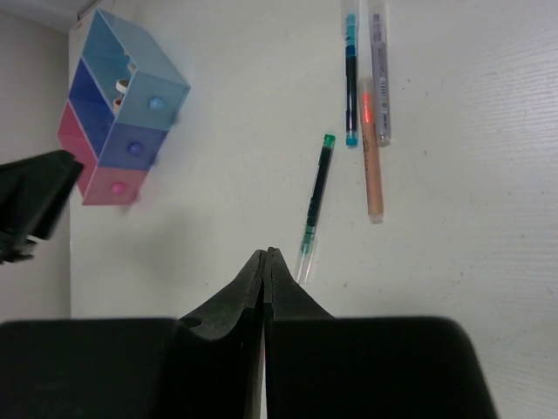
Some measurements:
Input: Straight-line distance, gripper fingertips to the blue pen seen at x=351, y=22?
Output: approx. 241 mm
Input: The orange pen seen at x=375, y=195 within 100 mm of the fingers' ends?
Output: no
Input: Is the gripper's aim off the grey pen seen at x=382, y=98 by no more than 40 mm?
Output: no
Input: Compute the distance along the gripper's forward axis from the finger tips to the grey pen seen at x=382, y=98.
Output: approx. 162 mm
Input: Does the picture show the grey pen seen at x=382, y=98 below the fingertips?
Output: no
